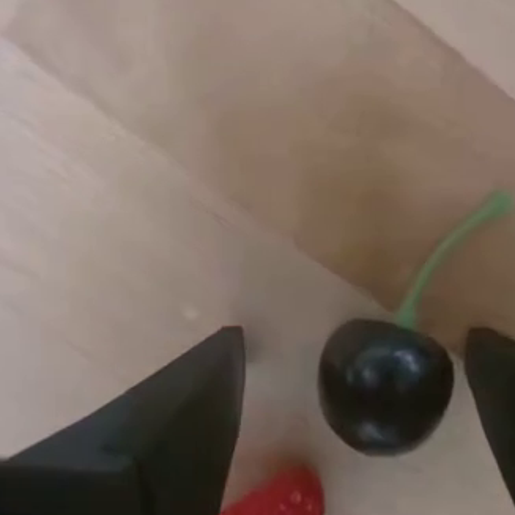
fingers to the green stem at pixel (498, 207) how far
Use meters. Leave out the unit.
0.041
fingers to the small dark cherry at pixel (386, 385) how far
Use meters. Leave out the unit.
0.013
